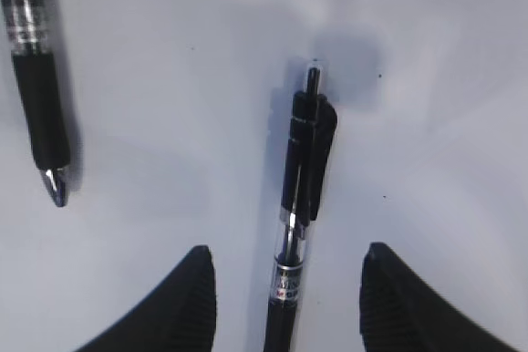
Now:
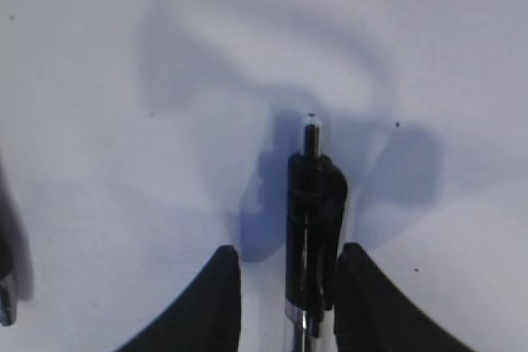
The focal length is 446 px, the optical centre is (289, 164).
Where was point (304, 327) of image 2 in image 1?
[292, 227]
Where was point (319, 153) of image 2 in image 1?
[318, 91]
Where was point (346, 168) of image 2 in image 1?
[338, 107]
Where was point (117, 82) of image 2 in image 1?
[168, 21]
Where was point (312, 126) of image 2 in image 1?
[315, 69]
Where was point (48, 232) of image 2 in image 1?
[100, 138]
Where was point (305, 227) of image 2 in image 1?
[303, 148]
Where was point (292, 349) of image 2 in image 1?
[282, 247]
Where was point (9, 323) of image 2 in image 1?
[62, 205]
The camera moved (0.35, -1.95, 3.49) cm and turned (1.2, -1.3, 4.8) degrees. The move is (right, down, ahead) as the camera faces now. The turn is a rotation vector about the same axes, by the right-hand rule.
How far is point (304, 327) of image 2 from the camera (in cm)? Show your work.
Match in image 1: (292, 227)
Lens distortion: small
Without the rotation = (292, 227) rotated by (-1.2, 1.3, -4.8) degrees = (308, 236)
Shift in y = 236 - 327 = -91 px
Pixels from centre = 236 - 164 = 72 px
Depth = (focal length * move down - pixels from centre * move ahead) / shift = (446 * (-1.95) - 72 * 3.49) / (-91) = (-869.7 - 251.28) / (-91) = -1120.98 / (-91) = 12.3 cm
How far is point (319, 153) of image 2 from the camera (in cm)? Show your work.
Match in image 1: (318, 91)
Lens distortion: small
Without the rotation = (318, 91) rotated by (-1.2, 1.3, -4.8) degrees = (322, 98)
Shift in y = 98 - 153 = -55 px
Pixels from centre = 98 - 164 = -66 px
Depth = (focal length * move down - pixels from centre * move ahead) / shift = (446 * (-1.95) - (-66) * 3.49) / (-55) = (-869.7 - (-230.34)) / (-55) = -639.36 / (-55) = 11.6 cm
